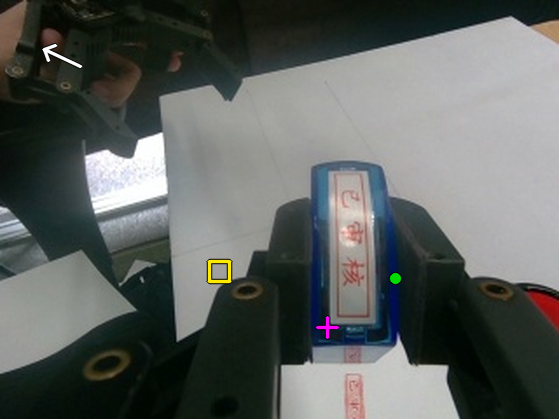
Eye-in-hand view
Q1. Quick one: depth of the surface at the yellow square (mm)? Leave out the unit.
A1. 304

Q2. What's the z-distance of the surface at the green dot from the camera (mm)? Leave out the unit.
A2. 86

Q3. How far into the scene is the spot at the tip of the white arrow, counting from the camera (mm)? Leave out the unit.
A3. 234

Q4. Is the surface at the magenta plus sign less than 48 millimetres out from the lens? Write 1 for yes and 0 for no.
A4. 0

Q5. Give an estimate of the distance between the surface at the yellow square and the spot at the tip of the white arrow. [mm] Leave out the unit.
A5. 183

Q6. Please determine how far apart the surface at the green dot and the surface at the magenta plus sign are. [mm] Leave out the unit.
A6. 19

